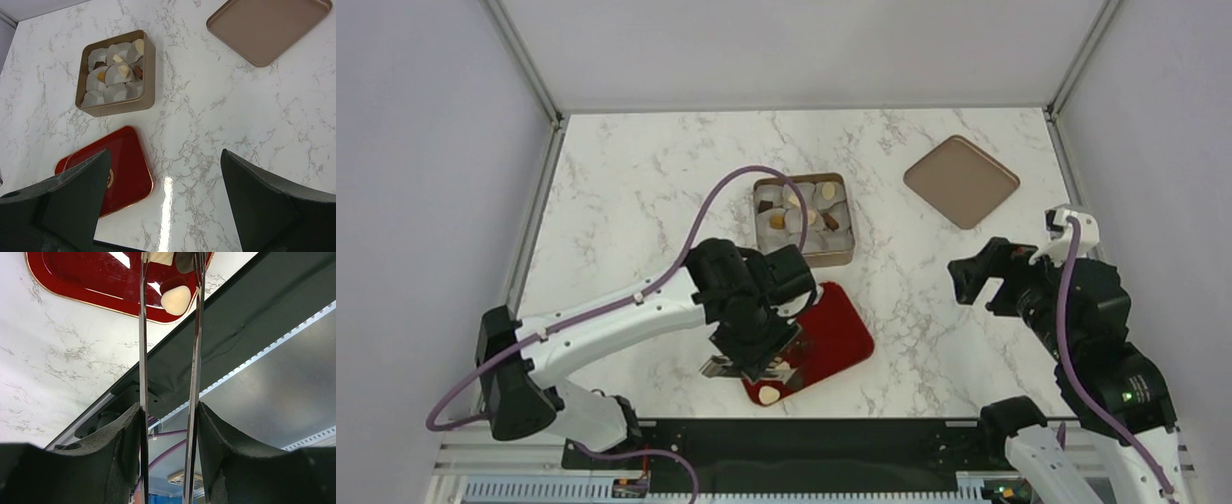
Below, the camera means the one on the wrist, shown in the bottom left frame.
* **claw tip to the cream-white chocolate located at (x=176, y=299) distance (metres):** 0.133
